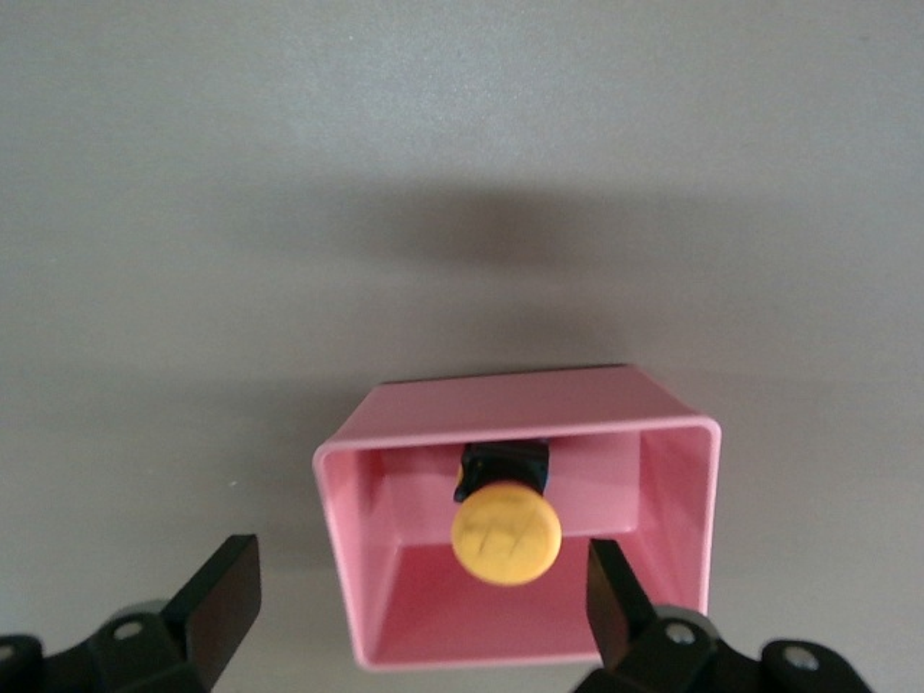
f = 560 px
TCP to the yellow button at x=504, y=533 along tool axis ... 2.9 centimetres
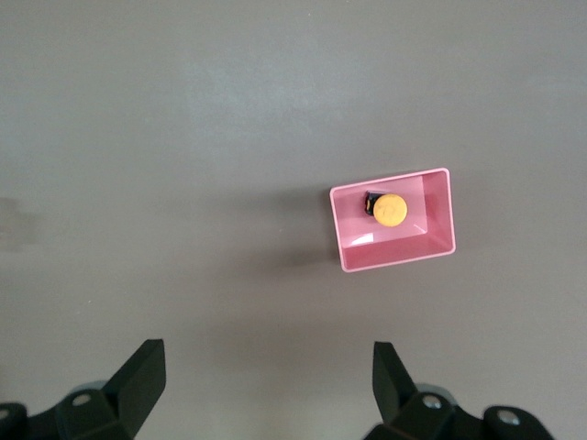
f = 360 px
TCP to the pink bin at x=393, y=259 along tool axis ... 28.4 centimetres
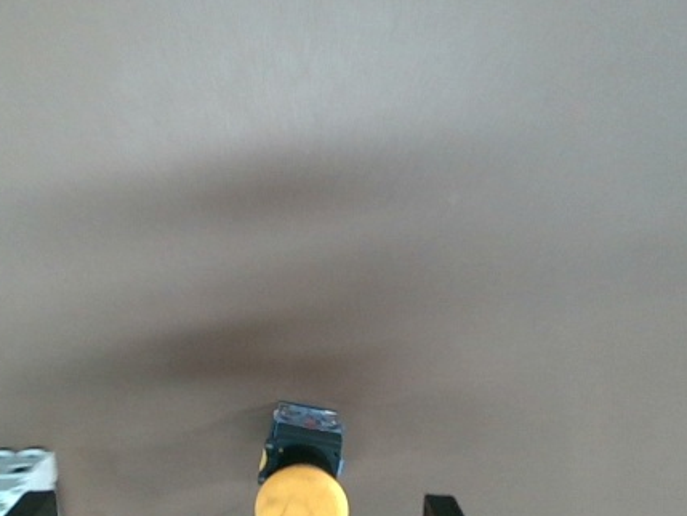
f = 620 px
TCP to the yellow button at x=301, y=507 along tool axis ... 8.2 centimetres
